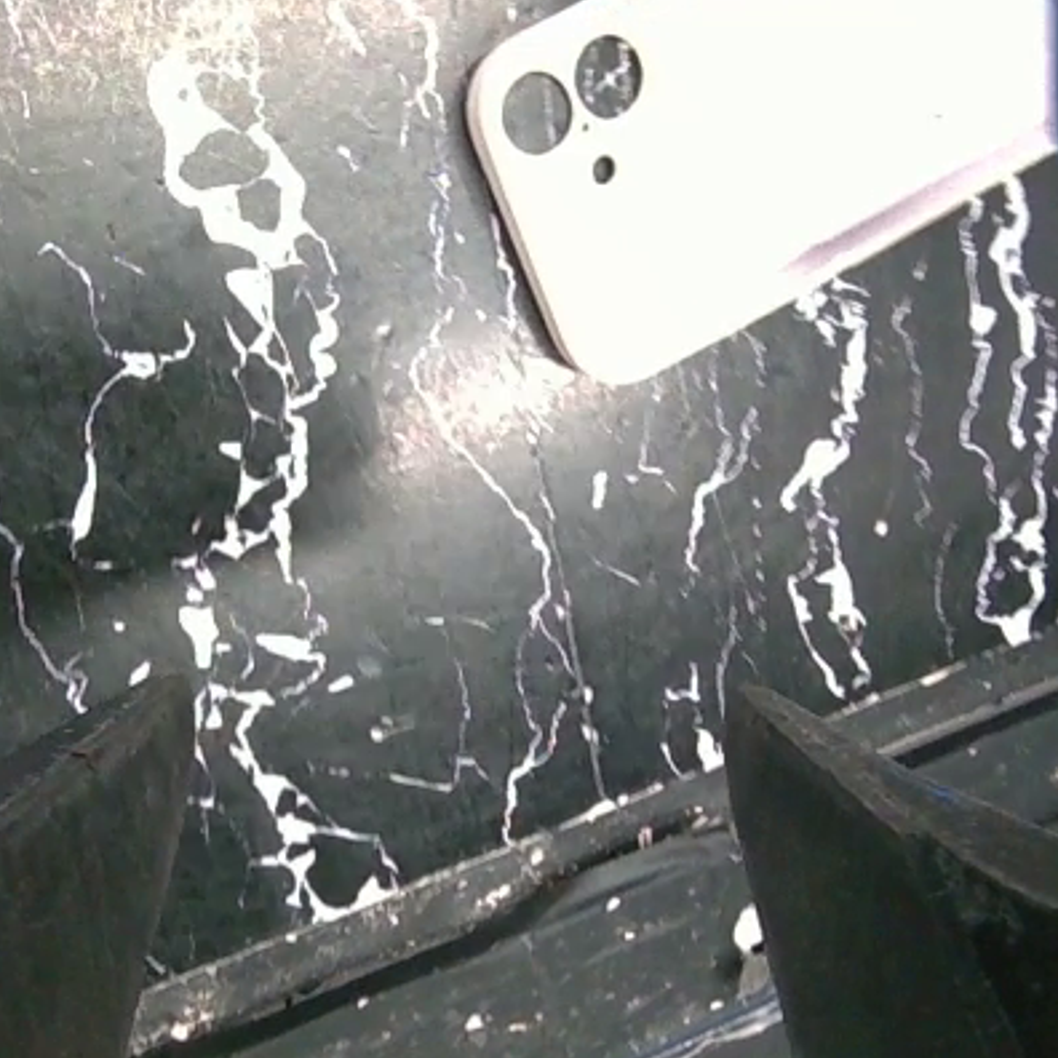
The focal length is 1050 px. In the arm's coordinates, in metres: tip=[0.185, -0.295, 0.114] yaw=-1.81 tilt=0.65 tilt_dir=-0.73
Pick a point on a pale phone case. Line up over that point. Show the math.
Pale phone case: pixel (842, 78)
Where the gripper would land: (314, 536)
Error right in the picture ~ 0.125 m
Error up in the picture ~ 0.100 m
Picture right, in the arm's axes = (cos(yaw), sin(yaw)) = (cos(-1.81), sin(-1.81)) = (-0.237, -0.972)
Picture up, in the arm's axes = (-sin(yaw), cos(yaw)) = (0.972, -0.237)
Move = error right * picture right + error up * picture up = 0.125 * (-0.237, -0.972) + 0.100 * (0.972, -0.237) = (0.068, -0.145) m
Target = tip + move = (0.185, -0.295) + (0.068, -0.145) = (0.253, -0.440) m
Length of the move = sqrt(0.068**2 + (-0.145)**2) = 0.160 m
Already lined up (within 0.02 m)? 0.160 >= 0.02, so no
